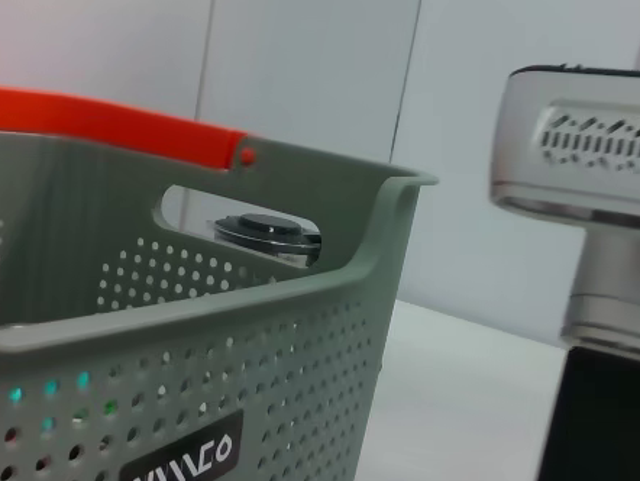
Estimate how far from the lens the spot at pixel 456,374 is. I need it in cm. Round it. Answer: 77
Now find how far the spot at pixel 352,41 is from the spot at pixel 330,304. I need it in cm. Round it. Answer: 59
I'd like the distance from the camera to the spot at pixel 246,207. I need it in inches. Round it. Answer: 31
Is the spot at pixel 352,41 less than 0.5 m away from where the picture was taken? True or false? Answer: false
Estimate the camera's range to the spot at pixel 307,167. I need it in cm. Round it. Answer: 45
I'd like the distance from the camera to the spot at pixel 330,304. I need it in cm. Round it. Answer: 33
